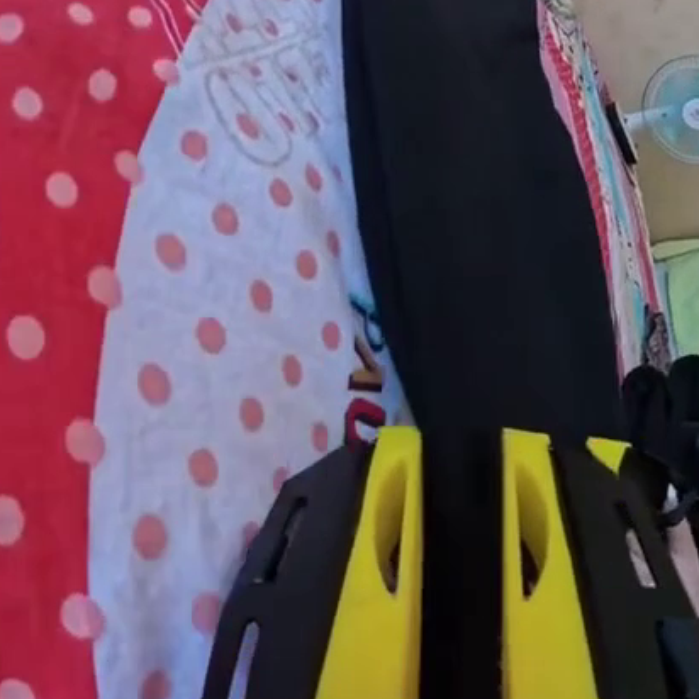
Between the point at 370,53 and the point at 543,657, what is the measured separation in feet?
0.787

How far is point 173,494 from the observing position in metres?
0.103

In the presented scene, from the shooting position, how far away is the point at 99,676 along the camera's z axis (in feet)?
0.256

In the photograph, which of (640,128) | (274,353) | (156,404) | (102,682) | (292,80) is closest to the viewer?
(102,682)

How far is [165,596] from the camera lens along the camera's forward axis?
0.094 meters

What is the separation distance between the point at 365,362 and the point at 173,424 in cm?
7.8

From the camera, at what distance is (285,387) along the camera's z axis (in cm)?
13.9

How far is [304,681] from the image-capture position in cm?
6.2

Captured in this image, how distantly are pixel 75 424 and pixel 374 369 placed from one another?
10.5 cm

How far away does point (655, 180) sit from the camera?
1993 mm

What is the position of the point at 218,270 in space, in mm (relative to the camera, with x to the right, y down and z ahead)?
(-36, -22, 130)

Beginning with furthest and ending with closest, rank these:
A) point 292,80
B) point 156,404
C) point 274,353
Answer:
point 292,80 > point 274,353 > point 156,404

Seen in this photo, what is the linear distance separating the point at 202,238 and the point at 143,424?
52 mm

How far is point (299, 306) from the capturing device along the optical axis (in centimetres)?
15.0

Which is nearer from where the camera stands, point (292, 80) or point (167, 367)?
point (167, 367)

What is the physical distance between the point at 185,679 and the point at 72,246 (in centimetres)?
9.8

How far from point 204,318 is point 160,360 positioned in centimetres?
1.8

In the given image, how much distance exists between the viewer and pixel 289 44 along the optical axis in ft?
0.601

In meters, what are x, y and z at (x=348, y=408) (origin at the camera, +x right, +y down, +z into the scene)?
(-0.001, 0.019, 0.159)

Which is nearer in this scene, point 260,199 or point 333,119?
point 260,199

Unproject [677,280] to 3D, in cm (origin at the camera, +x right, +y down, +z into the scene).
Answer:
(175.6, -45.1, 221.6)

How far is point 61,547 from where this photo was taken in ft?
0.268
